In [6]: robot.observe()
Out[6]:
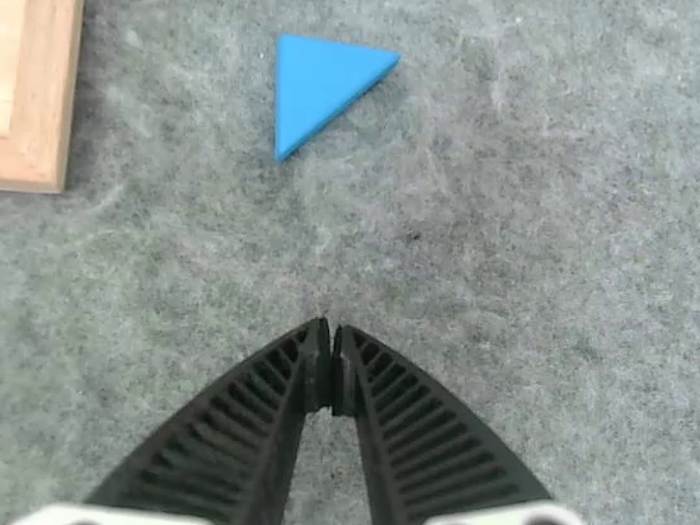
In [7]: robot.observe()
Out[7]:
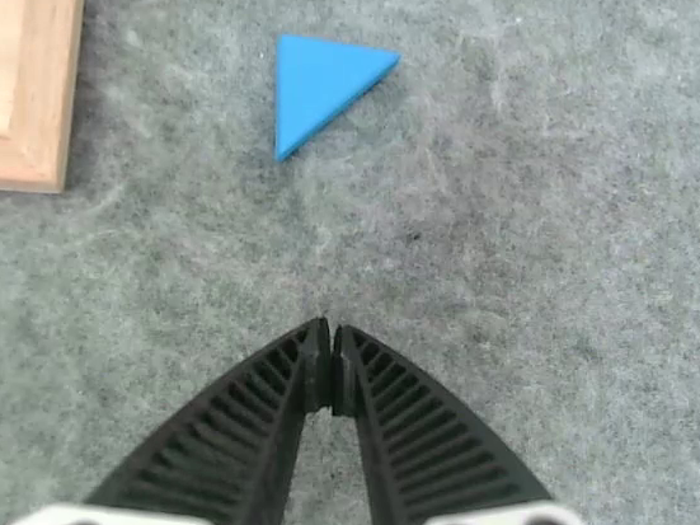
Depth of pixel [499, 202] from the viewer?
17.9 cm
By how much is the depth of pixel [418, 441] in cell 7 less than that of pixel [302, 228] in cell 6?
6.6 cm
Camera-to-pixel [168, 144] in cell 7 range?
15.4 cm
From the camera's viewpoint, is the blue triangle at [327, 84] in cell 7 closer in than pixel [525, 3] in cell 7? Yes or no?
yes
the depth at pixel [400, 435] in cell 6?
9.7 cm
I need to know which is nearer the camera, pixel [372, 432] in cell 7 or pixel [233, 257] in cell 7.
pixel [372, 432] in cell 7
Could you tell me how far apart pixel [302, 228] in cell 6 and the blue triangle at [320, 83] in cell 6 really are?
4.1 cm
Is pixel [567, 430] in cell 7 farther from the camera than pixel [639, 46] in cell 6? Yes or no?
no
